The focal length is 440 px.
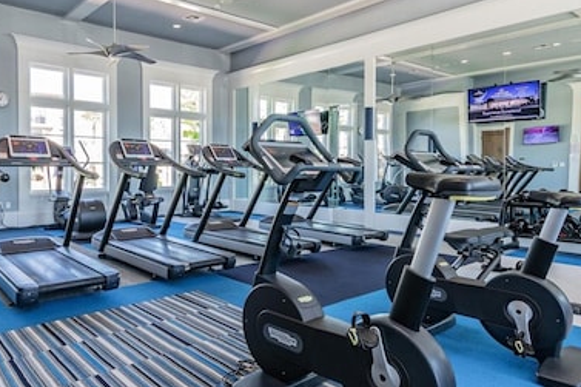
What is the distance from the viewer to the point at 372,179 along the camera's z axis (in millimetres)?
7640

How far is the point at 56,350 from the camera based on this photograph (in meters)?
2.64

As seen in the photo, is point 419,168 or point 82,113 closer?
point 419,168

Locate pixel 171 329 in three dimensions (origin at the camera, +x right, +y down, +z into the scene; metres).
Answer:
(-0.86, 0.97, 3.12)

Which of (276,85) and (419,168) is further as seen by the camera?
(276,85)

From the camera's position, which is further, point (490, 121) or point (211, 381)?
point (490, 121)

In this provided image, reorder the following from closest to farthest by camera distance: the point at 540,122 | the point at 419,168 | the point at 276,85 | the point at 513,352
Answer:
the point at 513,352, the point at 419,168, the point at 540,122, the point at 276,85

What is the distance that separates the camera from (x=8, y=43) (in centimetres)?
709

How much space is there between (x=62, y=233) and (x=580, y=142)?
7830 mm

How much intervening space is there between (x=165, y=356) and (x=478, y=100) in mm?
6569

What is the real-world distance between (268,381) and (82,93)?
7.74 m

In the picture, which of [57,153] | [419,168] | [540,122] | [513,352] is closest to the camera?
[513,352]

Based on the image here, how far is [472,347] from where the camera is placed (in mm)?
3122

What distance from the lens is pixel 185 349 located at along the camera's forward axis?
280cm

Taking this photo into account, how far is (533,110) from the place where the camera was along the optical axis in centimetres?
706

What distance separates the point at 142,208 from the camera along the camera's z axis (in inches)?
315

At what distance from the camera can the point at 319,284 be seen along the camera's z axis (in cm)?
449

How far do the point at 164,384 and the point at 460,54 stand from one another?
260 inches

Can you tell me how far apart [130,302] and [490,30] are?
5787 millimetres

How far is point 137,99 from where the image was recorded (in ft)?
29.4

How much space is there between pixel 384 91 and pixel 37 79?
20.6 feet

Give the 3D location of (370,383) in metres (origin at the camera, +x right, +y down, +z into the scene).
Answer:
(0.30, 0.75, 1.85)

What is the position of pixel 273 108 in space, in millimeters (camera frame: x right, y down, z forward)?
(-450, -1986, 10298)
